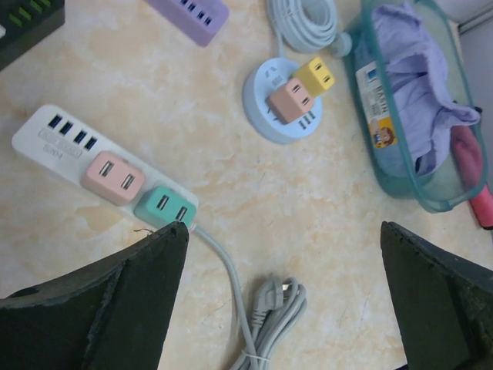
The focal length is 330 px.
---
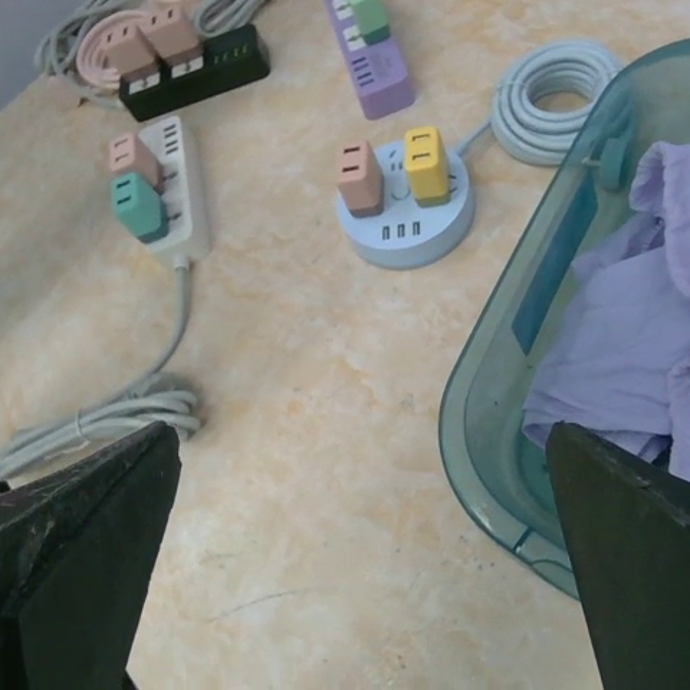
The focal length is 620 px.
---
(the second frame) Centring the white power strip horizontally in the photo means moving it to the right.
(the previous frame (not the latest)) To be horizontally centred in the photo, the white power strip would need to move right.
